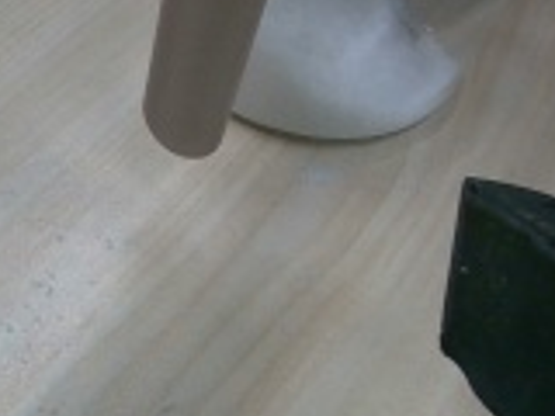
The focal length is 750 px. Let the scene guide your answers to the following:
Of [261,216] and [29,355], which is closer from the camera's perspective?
[29,355]

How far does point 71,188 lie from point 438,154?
9.1 centimetres

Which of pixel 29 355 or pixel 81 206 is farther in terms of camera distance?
pixel 81 206

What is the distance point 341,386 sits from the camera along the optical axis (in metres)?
0.15

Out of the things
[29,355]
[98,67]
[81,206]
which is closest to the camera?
[29,355]

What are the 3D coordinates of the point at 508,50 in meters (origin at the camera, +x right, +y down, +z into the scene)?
(0.062, -0.044, 0.226)

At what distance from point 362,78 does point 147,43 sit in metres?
0.06

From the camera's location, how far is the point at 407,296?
17.0cm

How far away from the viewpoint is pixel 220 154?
180mm

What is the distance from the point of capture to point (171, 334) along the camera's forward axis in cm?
15.0

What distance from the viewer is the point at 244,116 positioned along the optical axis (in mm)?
183

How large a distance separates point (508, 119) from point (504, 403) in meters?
0.13

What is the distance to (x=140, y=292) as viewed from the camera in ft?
0.50

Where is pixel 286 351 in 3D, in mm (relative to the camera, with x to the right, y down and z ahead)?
(1, 28, 155)

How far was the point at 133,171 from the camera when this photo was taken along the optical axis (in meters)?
0.17

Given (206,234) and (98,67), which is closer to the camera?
(206,234)

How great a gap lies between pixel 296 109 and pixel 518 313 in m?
0.10

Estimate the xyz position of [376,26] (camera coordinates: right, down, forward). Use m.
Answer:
(0.020, -0.038, 0.164)

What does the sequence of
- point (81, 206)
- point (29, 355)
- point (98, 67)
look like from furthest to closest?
point (98, 67)
point (81, 206)
point (29, 355)

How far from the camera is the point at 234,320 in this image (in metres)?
0.16

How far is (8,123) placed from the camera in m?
0.17

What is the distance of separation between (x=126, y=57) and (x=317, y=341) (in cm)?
8.7

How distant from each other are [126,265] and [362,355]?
1.99 inches
